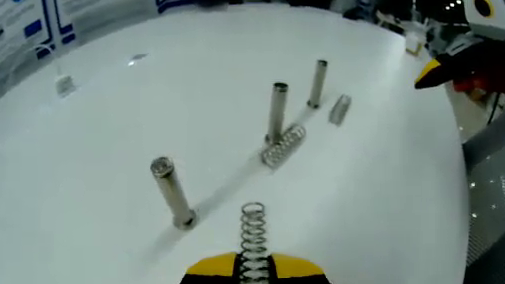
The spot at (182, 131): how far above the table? about 0.000m
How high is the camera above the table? about 0.131m
